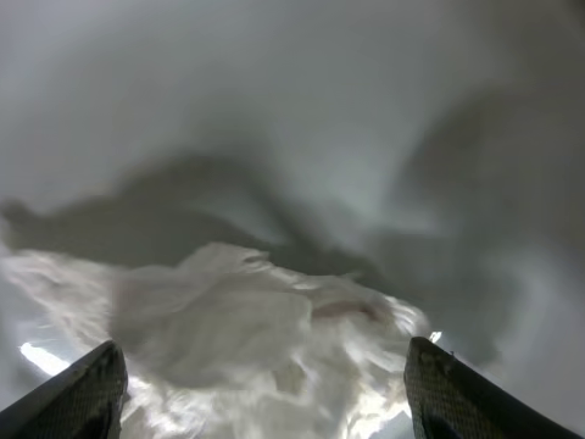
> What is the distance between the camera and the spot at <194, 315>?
4.5 in.
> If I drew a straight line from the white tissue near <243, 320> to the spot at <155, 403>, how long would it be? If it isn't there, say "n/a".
1.5 in.
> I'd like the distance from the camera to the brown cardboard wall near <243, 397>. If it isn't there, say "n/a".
n/a
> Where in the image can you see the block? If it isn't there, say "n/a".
n/a
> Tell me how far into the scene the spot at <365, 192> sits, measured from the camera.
4.6 in.
